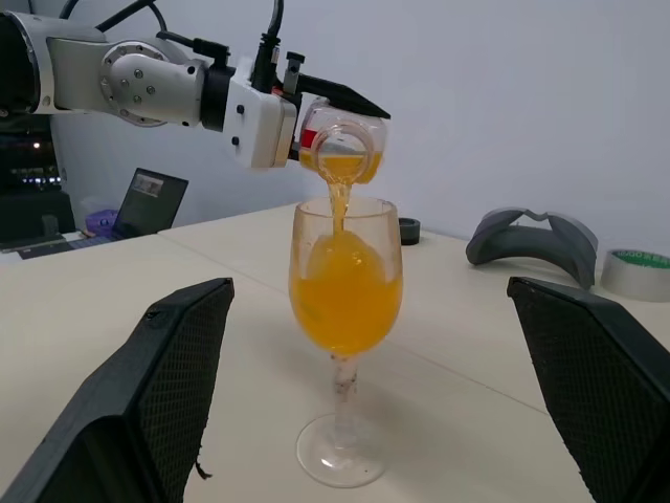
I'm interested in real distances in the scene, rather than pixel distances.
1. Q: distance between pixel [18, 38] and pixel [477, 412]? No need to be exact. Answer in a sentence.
In the real scene, pixel [18, 38] and pixel [477, 412] are separated by 40 cm, point to point.
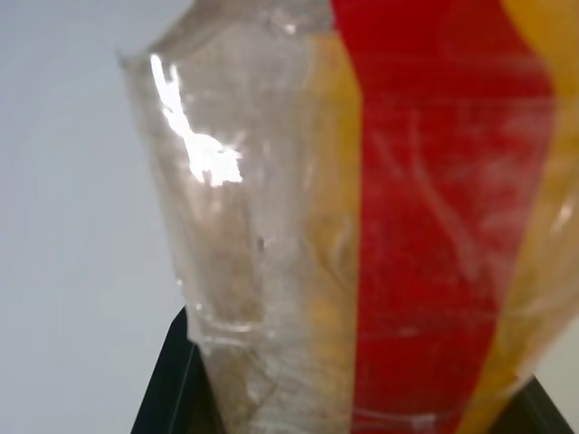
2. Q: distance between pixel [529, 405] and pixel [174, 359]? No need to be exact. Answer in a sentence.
In the real scene, pixel [529, 405] and pixel [174, 359] are separated by 7 cm, point to point.
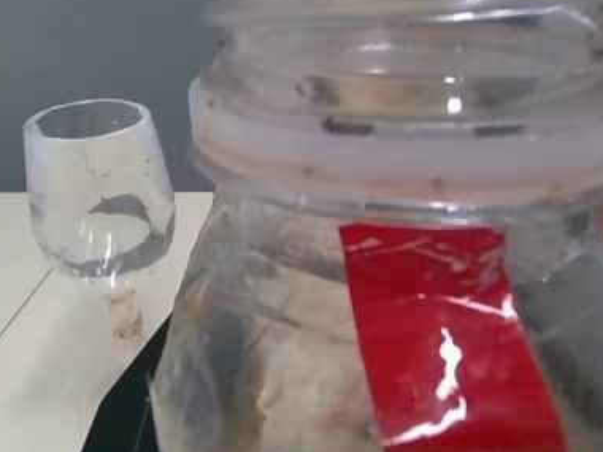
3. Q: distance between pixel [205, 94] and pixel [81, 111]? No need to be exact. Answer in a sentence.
In the real scene, pixel [205, 94] and pixel [81, 111] are separated by 27 cm, point to point.
